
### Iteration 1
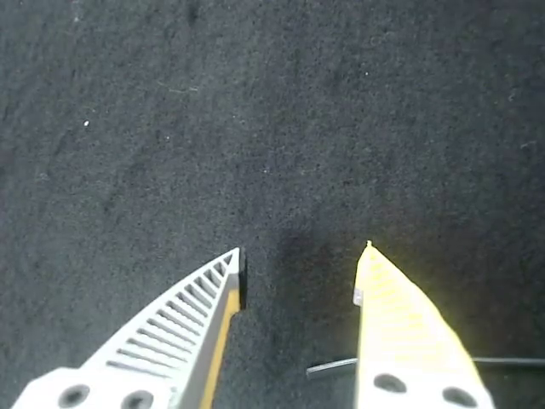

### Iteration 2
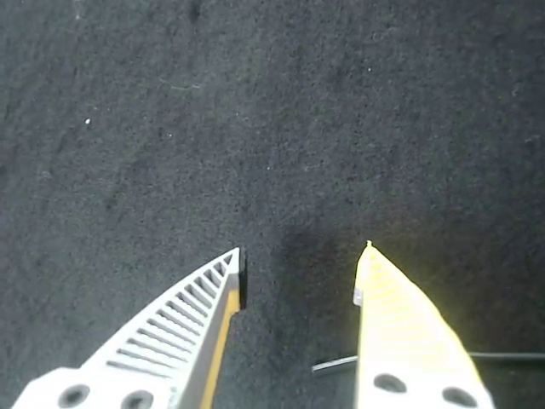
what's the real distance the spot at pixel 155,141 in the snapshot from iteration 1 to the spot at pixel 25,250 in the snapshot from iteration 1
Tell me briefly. That's roughly 7.5 cm.
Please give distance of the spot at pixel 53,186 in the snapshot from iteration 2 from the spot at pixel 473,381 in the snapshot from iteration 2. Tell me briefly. ~16.2 cm
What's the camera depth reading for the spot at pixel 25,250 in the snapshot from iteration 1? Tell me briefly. The camera is 16.7 cm from the spot at pixel 25,250 in the snapshot from iteration 1.
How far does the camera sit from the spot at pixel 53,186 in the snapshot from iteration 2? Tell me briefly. 16.4 cm from the camera.
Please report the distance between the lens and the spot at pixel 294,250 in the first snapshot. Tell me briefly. Close to 13.9 cm.
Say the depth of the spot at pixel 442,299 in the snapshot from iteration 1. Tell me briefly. 12.7 cm, roughly.
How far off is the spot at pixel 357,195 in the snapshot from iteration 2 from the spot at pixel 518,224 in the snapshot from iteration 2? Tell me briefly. 5.0 cm or so.
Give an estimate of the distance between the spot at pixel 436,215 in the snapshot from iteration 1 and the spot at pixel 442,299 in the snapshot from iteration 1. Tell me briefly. Roughly 2.7 cm in a straight line.
